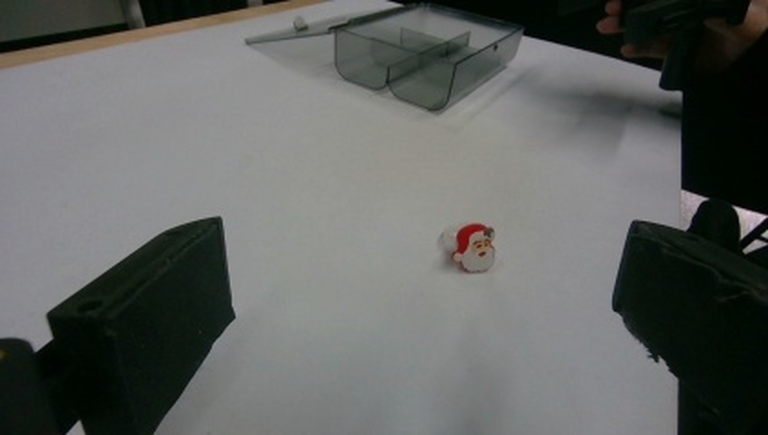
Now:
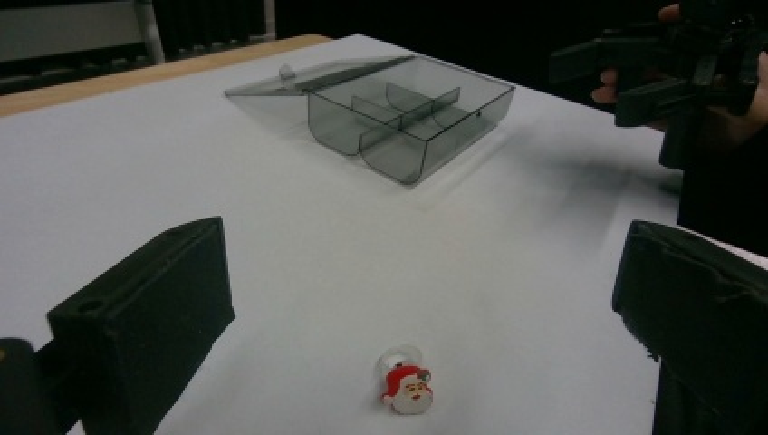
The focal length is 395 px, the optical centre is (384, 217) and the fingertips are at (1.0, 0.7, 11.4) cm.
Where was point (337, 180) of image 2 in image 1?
[370, 109]
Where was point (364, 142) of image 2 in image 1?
[392, 74]
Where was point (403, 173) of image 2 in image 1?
[430, 100]
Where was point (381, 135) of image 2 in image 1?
[405, 71]
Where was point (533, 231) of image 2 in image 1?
[553, 145]
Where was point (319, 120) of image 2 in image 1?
[346, 59]
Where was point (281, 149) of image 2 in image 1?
[310, 86]
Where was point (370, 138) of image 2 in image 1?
[396, 72]
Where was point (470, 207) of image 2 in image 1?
[494, 129]
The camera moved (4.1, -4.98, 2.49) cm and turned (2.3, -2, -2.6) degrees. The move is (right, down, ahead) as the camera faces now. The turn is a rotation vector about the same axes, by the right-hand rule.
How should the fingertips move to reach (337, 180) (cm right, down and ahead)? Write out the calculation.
Match in image 1: (370, 109)
Lens distortion: small
Corrected for the turn = (370, 109) rotated by (-2.3, 2, 2.6) degrees = (388, 126)
Parallax in y = 126 - 180 = -54 px
Pixels from centre = 126 - 217 = -91 px
Depth = (focal length * move down - pixels from centre * move ahead) / parallax = (395 * (-4.98) - (-91) * 2.49) / (-54) = (-1967.1 - (-226.59)) / (-54) = -1740.51 / (-54) = 32.2 cm
Right of the camera = (x - centre x) * depth / focal length = (337 - 384) * 32.2 / 395 = -3.8 cm
Down from the camera = (y - centre y) * depth / focal length = (180 - 217) * 32.2 / 395 = -3.0 cm
From the fingertips = (right, down, depth) - fingertips = (-3.8, -3.0, 32.2) - (1.0, 0.7, 11.4) = (-4.8, -3.7, 20.8) cm
Is that point where the fingertips would close? no
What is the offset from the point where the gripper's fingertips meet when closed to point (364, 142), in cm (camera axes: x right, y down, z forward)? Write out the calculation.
Match in image 1: (392, 74)
Lens distortion: small
Corrected for the turn = (392, 74) rotated by (-2.3, 2, 2.6) degrees = (412, 92)
Parallax in y = 92 - 142 = -50 px
Pixels from centre = 92 - 217 = -125 px
Depth = (focal length * move down - pixels from centre * move ahead) / parallax = (395 * (-4.98) - (-125) * 2.49) / (-50) = (-1967.1 - (-311.25)) / (-50) = -1655.85 / (-50) = 33.1 cm
Right of the camera = (x - centre x) * depth / focal length = (364 - 384) * 33.1 / 395 = -1.7 cm
Down from the camera = (y - centre y) * depth / focal length = (142 - 217) * 33.1 / 395 = -6.3 cm
From the fingertips = (right, down, depth) - fingertips = (-1.7, -6.3, 33.1) - (1.0, 0.7, 11.4) = (-2.7, -7.0, 21.7) cm
Is that point where the fingertips would close? no
